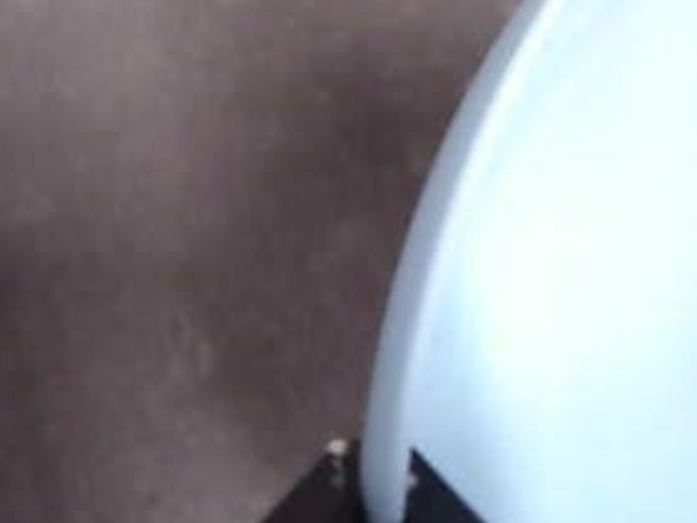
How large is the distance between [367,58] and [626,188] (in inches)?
10.28

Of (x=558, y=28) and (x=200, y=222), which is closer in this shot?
(x=558, y=28)

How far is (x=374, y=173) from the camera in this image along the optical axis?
0.392m

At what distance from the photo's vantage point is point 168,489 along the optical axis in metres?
0.343

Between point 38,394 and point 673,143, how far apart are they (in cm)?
23.9

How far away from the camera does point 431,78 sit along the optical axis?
16.28 inches

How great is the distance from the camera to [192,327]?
0.363 metres

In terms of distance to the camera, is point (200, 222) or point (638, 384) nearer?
point (638, 384)

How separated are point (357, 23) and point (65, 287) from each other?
0.146 m

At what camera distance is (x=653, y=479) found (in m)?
0.170

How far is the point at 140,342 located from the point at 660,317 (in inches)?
8.75

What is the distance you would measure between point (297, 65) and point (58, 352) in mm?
134

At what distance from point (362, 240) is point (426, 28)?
94mm

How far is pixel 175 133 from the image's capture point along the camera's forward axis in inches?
15.38

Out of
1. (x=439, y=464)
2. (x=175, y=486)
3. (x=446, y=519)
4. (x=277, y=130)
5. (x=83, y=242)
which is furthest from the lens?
(x=277, y=130)

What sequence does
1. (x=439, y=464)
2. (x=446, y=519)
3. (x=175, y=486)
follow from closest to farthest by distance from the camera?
(x=446, y=519)
(x=439, y=464)
(x=175, y=486)

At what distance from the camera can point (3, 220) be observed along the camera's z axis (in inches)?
14.58

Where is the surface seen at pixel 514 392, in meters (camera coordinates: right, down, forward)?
(0.023, 0.018, 0.154)

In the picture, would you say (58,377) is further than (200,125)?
No

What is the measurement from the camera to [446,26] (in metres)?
0.425

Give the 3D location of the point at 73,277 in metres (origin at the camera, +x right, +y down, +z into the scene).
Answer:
(-0.088, 0.005, 0.365)

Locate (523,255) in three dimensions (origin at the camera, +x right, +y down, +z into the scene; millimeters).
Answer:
(24, -1, 154)

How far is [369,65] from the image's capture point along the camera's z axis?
1.352 ft
